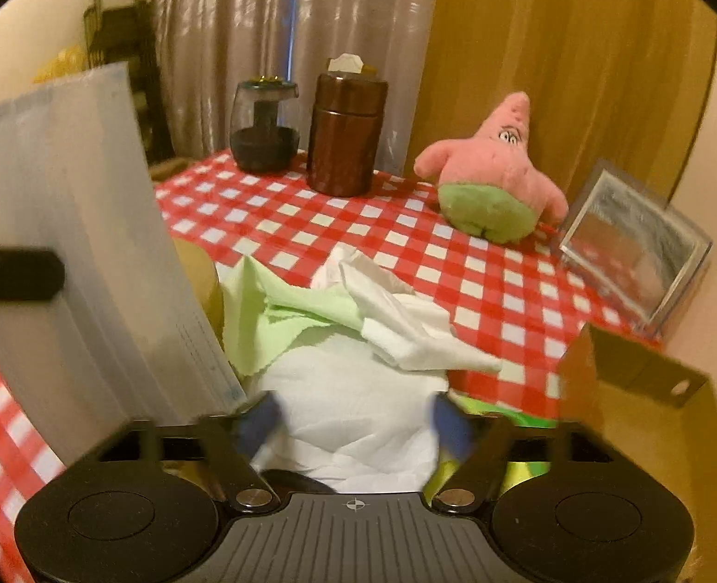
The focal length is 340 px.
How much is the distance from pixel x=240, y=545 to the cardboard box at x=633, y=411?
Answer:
40.1 cm
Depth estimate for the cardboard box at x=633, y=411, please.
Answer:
26.9 cm
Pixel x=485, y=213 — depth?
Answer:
45.3 cm
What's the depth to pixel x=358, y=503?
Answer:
5.2 cm
